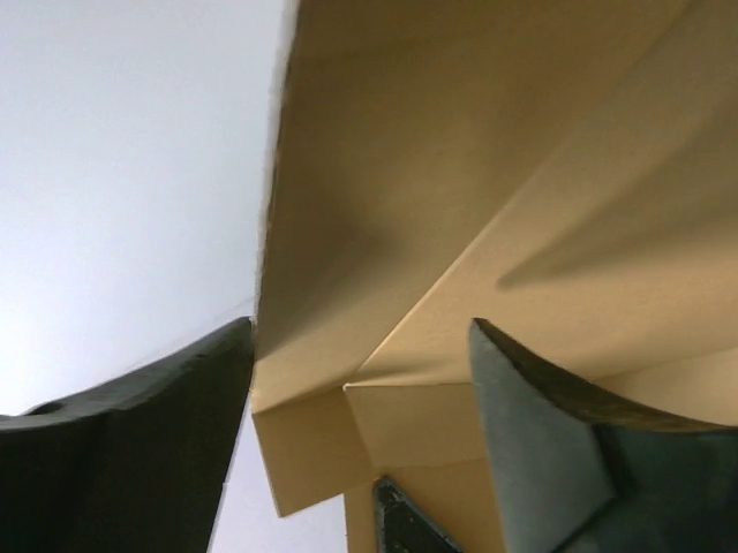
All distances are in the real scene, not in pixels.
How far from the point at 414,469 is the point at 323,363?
14.0cm

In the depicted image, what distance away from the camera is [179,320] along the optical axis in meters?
0.826

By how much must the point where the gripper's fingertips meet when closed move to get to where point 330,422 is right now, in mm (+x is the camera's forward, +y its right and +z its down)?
(95, -20, 61)

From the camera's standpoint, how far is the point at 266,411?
23.8 centimetres

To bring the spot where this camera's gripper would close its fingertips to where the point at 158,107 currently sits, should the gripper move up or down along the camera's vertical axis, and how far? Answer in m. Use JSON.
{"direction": "up", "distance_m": 0.201}

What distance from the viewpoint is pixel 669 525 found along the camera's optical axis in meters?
0.053

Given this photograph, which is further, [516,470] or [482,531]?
[482,531]

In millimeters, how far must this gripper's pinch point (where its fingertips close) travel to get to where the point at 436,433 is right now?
177

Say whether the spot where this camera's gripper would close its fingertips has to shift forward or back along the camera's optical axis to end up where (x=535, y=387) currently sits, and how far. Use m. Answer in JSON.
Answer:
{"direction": "back", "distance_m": 0.060}

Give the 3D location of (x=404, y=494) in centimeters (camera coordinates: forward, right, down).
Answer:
(29.1, 1.7, 14.2)

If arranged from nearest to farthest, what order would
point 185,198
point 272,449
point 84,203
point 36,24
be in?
point 272,449, point 36,24, point 84,203, point 185,198

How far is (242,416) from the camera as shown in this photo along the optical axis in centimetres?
13.5

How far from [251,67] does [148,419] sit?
52.2 centimetres

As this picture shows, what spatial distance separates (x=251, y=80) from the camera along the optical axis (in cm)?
53.3

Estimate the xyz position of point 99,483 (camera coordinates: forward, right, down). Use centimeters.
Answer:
(6.8, -4.2, 3.2)

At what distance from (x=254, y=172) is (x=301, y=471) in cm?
51.2

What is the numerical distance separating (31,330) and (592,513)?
761mm

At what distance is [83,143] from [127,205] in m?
0.107

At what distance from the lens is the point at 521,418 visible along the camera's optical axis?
0.097 m

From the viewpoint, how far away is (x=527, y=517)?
0.308 feet

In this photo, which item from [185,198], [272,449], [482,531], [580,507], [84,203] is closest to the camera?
[580,507]

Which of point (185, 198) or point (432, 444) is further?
point (185, 198)

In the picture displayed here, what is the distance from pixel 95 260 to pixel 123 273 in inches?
2.12

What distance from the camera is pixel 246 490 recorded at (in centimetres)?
72.7

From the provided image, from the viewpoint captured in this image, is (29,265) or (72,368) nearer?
(29,265)

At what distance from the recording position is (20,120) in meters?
0.420

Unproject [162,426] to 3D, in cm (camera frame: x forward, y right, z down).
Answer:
(8.6, -4.1, 2.9)
